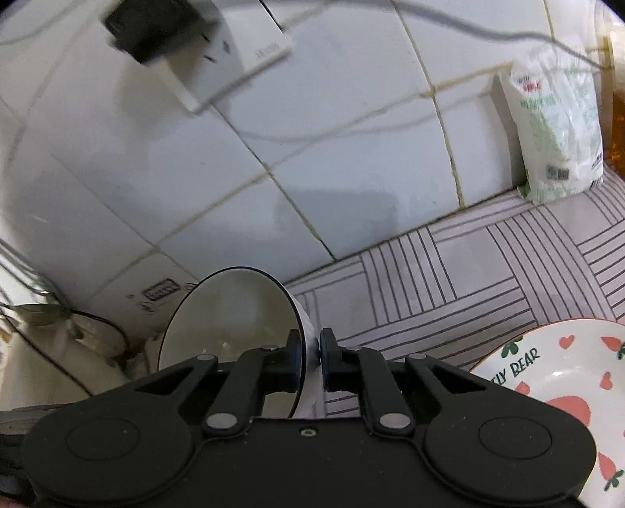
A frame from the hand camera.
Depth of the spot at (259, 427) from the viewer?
about 0.054 meters
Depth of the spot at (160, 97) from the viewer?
about 0.185 meters
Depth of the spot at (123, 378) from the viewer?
about 0.363 meters
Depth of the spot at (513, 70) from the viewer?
about 0.158 meters
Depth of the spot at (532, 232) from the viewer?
about 0.215 meters
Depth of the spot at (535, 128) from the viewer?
about 0.171 meters
